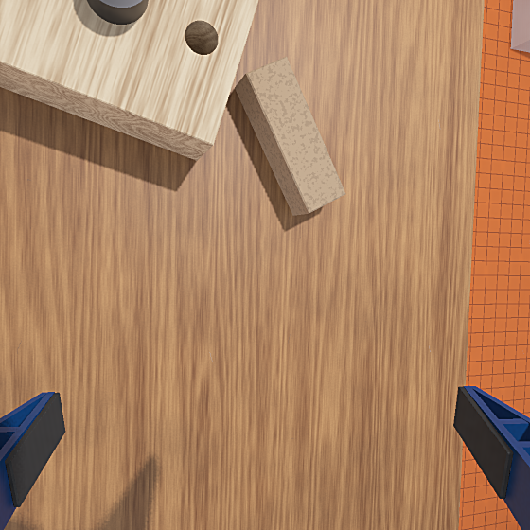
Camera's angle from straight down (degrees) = 18 degrees
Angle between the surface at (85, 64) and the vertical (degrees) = 90 degrees
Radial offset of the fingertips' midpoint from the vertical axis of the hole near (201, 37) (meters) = 0.137 m
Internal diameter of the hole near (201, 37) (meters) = 0.016 m
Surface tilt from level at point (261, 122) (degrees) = 90 degrees
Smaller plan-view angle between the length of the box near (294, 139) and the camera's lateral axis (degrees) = 64 degrees
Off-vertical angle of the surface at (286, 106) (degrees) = 90 degrees
